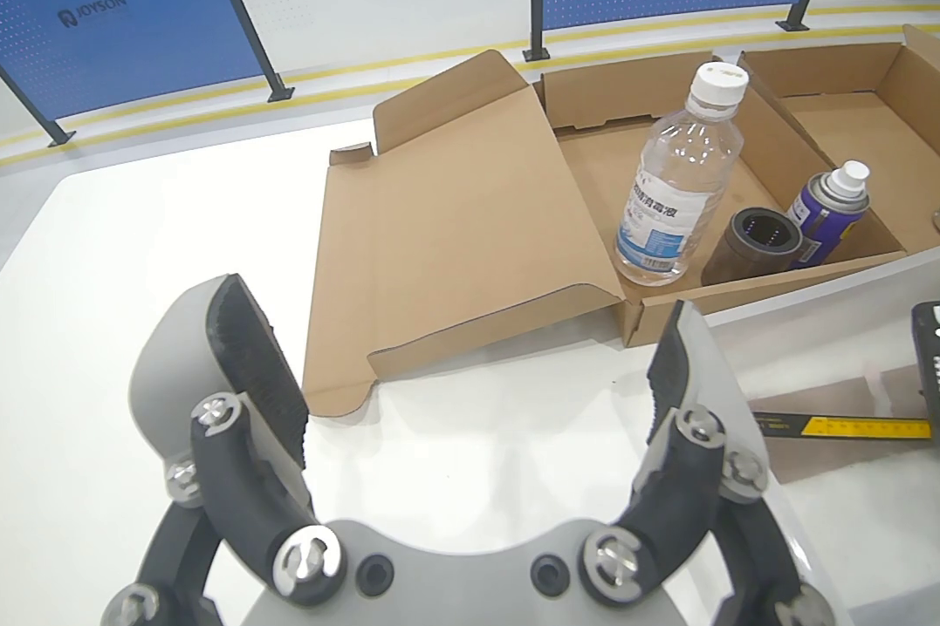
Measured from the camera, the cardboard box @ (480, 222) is 39 cm away.
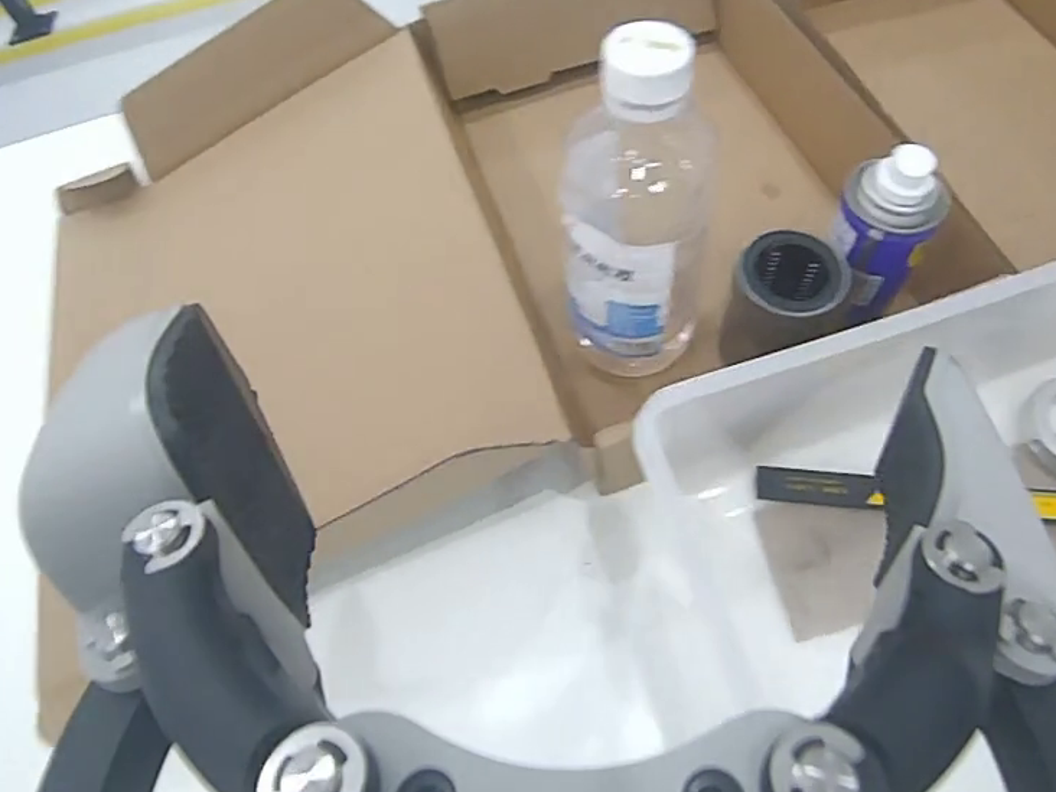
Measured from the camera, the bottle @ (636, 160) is 26 cm away.
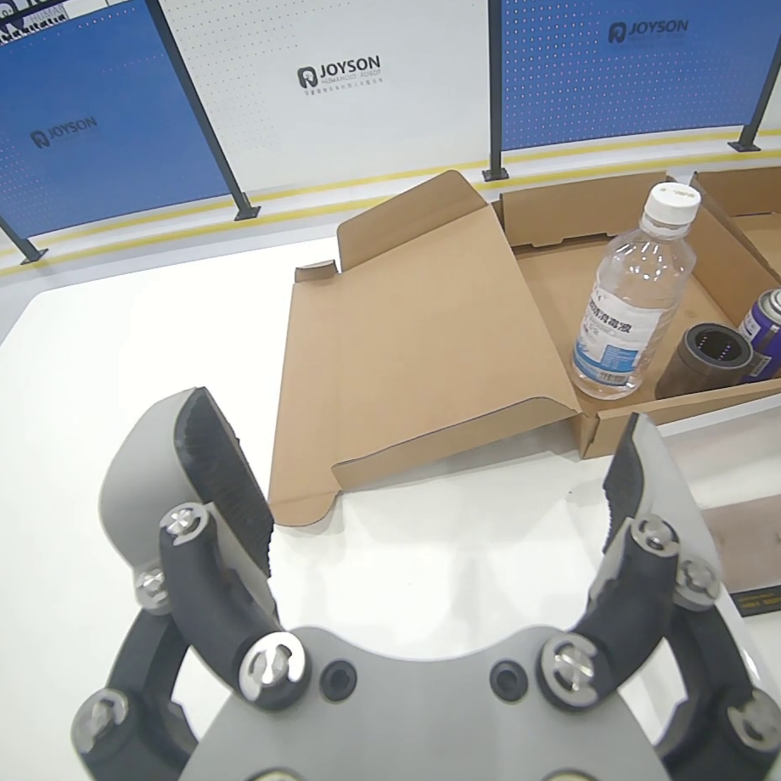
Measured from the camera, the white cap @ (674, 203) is 24 cm away.
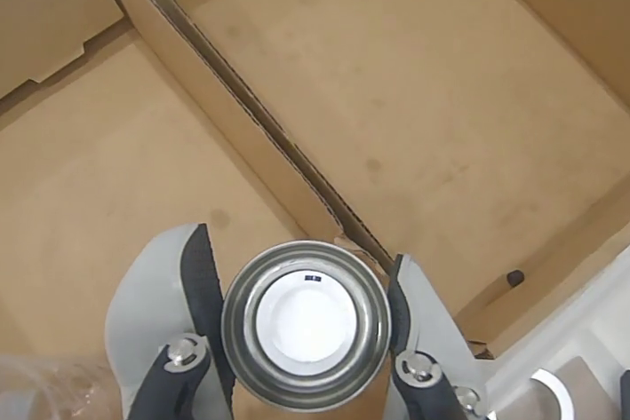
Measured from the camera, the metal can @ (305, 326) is 11 cm away.
